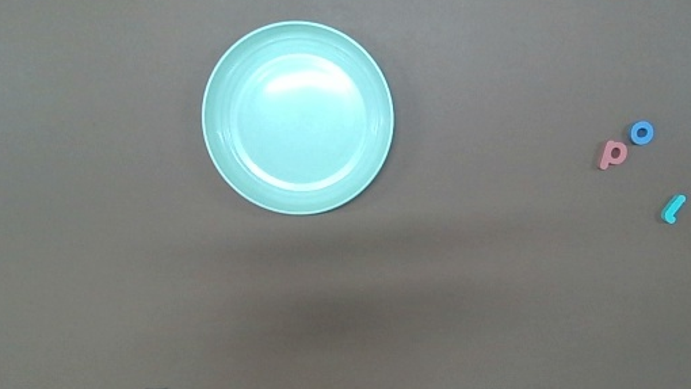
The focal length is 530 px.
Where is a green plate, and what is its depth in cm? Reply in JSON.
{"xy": [296, 109], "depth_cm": 55.7}
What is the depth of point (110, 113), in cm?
56.3
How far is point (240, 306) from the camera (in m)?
0.60
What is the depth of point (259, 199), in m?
0.56
